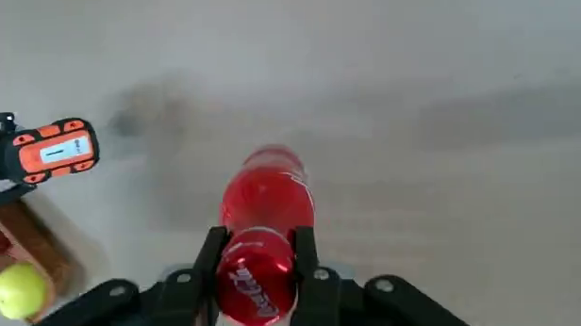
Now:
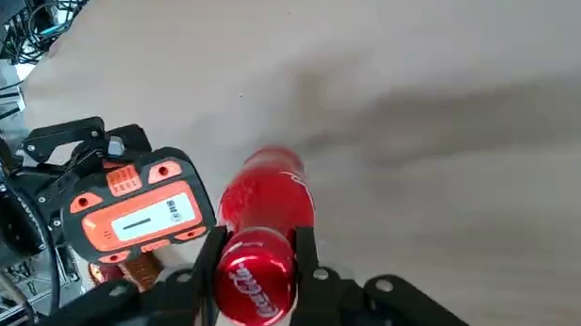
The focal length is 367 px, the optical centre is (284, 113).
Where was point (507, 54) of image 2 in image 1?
[323, 76]
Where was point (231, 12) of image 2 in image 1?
[136, 16]
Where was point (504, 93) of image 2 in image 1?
[320, 102]
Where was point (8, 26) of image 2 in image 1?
out of view
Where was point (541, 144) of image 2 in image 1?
[338, 136]
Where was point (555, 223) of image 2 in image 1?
[343, 186]
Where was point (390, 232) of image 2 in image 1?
hidden
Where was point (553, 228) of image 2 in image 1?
[342, 189]
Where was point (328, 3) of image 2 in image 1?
[214, 23]
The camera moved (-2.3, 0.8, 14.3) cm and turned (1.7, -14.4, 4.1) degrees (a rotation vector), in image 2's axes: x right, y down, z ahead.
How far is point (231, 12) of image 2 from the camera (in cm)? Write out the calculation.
Match in image 1: (136, 16)
Lens distortion: small
Corrected for the turn = (136, 16) rotated by (-1.7, 14.4, -4.1) degrees = (230, 40)
Parallax in y = 40 − 12 = 28 px
Pixels from centre = 40 − 113 = -73 px
Depth = (focal length × move down − pixels from centre × move ahead) / parallax = (367 × 0.8 − (-73) × 14.3) / 28 = (293.6 − (-1043.9)) / 28 = 1337.5 / 28 = 47.8 cm
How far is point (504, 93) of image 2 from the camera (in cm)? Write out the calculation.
Match in image 1: (320, 102)
Lens distortion: small
Corrected for the turn = (320, 102) rotated by (-1.7, 14.4, -4.1) degrees = (417, 106)
Parallax in x = 417 − 504 = -87 px
Pixels from centre = 417 − 284 = 133 px
Depth = (focal length × move right − pixels from centre × move ahead) / parallax = (367 × (-2.3) − 133 × 14.3) / (-87) = (-844.1 − 1901.9) / (-87) = -2746 / (-87) = 31.6 cm
